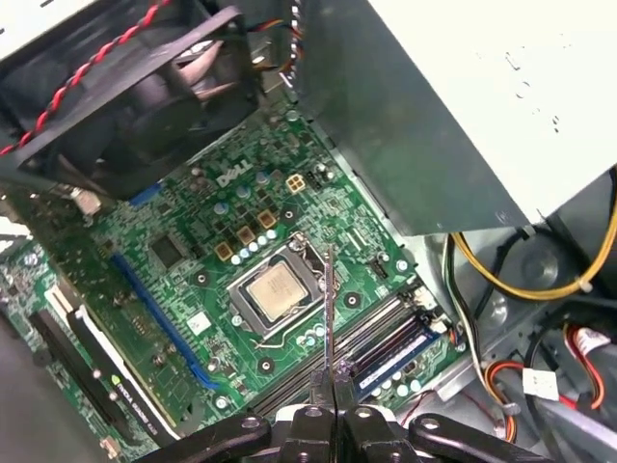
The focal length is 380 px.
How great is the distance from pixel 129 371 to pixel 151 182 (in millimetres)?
100

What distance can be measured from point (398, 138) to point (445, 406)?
209 mm

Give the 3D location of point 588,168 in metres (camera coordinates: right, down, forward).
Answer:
(0.100, -0.024, 0.135)

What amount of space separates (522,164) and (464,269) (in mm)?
165

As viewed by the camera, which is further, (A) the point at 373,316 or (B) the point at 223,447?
(A) the point at 373,316

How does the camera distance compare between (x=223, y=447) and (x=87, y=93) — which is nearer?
(x=223, y=447)

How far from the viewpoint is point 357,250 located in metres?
0.27

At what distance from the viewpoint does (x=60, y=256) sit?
0.647 feet

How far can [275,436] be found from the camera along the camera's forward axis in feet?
0.35

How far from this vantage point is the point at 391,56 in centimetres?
14.2

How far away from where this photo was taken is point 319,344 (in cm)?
26.7

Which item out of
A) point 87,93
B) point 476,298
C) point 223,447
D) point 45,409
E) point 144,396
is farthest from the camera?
point 476,298

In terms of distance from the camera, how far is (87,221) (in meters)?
0.26

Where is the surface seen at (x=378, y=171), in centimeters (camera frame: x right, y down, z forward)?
(4.5, -4.1, 24.2)

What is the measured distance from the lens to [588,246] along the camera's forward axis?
26.6 cm

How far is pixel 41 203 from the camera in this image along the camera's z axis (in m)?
0.21

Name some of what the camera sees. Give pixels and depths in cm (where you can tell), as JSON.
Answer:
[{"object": "green motherboard", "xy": [192, 281], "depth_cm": 26.4}, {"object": "processor socket", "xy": [274, 288], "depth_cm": 26.1}, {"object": "stick", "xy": [330, 310]}]

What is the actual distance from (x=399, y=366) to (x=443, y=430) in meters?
0.15
